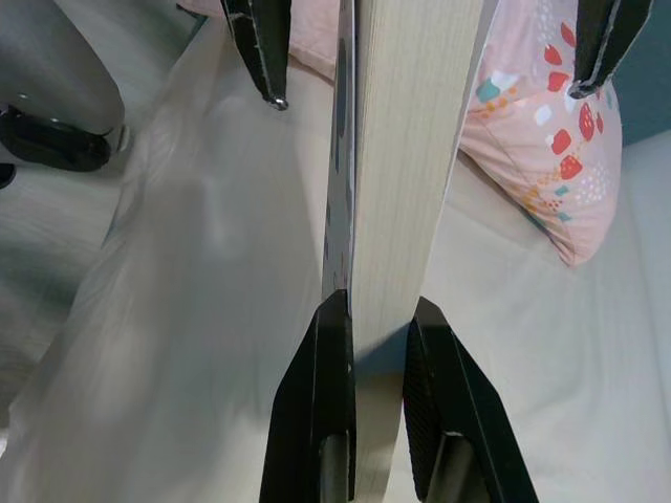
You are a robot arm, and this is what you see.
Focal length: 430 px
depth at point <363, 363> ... 87 millimeters.
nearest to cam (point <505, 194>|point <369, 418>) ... Point <369, 418>.
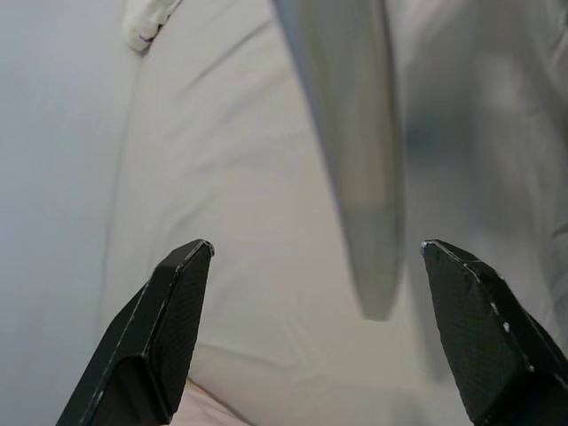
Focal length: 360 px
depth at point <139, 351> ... 65 millimeters.
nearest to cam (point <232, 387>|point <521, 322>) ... Point <521, 322>.
